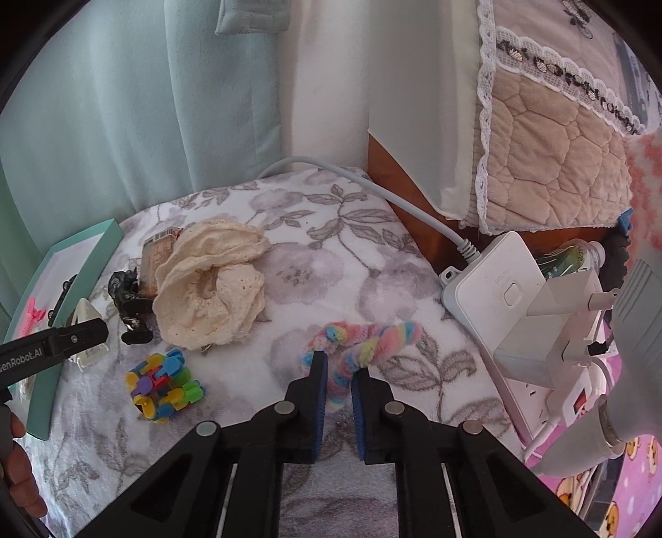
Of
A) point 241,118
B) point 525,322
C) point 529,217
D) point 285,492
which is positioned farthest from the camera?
point 241,118

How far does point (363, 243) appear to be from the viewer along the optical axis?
213 millimetres

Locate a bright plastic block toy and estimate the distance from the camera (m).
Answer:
(164, 387), 0.112 m

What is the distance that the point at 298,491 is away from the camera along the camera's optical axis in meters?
0.10

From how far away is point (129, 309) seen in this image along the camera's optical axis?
0.15 m

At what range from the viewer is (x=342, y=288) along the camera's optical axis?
7.20 inches

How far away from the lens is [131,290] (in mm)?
158

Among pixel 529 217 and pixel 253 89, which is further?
pixel 253 89

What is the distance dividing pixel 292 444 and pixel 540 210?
247 millimetres

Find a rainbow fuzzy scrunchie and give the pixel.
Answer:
(372,339)

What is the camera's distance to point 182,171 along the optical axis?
0.866 ft

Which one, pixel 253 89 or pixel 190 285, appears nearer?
pixel 190 285

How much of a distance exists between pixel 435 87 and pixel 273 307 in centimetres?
19.8

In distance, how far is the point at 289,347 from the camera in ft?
0.51

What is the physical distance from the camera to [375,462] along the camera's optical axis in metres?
0.07

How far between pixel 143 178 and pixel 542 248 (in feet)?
1.68

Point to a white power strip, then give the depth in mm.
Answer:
[504, 298], 154 mm

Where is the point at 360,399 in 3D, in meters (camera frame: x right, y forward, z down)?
(0.009, 0.085, 0.039)

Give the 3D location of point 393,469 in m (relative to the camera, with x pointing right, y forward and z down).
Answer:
(0.030, 0.105, 0.092)

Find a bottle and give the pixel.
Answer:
(570, 257)

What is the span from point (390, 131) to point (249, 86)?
0.17 meters
